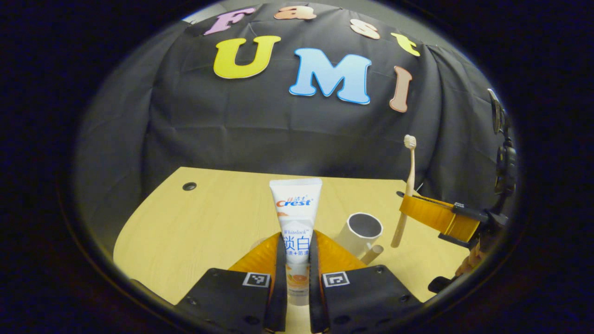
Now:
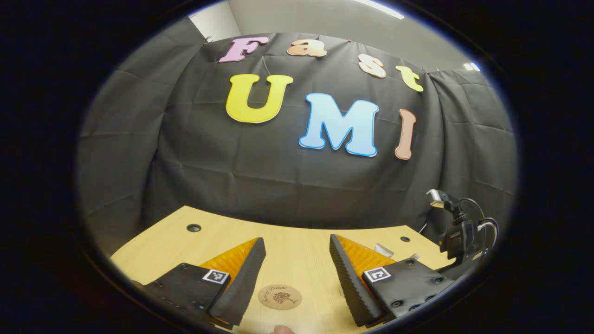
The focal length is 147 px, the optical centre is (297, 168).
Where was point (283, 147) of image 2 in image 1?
[273, 97]
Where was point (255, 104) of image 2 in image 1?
[243, 62]
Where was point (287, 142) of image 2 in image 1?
[277, 91]
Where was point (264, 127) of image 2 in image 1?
[253, 81]
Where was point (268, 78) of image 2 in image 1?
[255, 39]
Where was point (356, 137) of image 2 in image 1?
[348, 85]
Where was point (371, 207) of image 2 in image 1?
[366, 156]
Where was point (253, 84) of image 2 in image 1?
[240, 45]
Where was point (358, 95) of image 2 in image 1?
[350, 51]
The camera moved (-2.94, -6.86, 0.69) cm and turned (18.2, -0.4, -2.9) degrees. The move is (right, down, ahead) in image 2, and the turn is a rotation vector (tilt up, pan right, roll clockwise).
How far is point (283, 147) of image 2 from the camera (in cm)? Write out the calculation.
In image 1: (273, 97)
Lens distortion: too large to triangulate
Depth by eye ≈ 75.7 cm
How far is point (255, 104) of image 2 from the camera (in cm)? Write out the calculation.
In image 1: (243, 62)
Lens distortion: too large to triangulate
Depth by eye ≈ 74.0 cm
